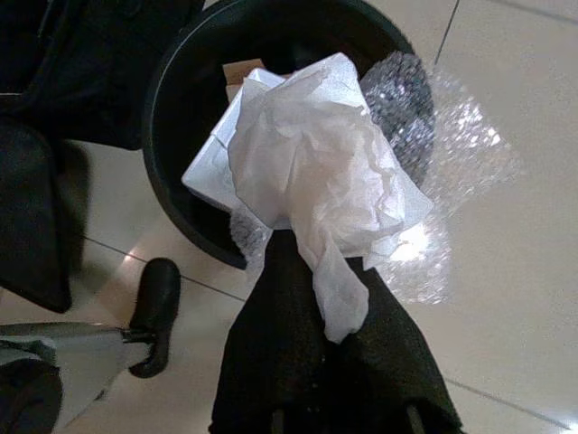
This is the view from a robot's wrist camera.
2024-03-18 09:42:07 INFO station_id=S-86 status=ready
Prompt: How far is the surface at (129, 32) located from the crumpled white tissue at (316, 176)? Tell me briefly.
Response: Around 17.1 inches.

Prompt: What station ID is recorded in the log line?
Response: The station ID recorded is S-86.

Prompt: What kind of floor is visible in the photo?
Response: A shiny, light-coloured tiled floor.

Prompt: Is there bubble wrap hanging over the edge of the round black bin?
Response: Yes, clear bubble wrap hangs over its edge.

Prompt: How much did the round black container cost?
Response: Can't tell from the photo.

Prompt: Roughly how far is the surface at (97, 177) from the surface at (483, 375) in the actual scene? Tell me briefly.
Response: Looks like 26.3 inches.

